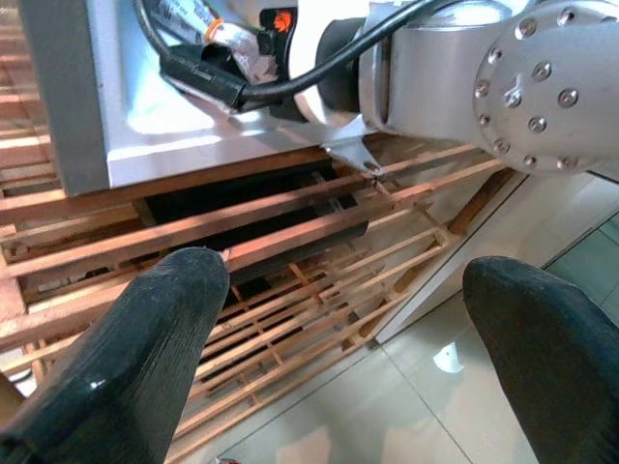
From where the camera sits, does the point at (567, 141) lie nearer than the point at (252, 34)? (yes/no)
yes
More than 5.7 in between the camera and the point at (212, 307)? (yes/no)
no
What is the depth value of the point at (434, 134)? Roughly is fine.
approximately 7 in
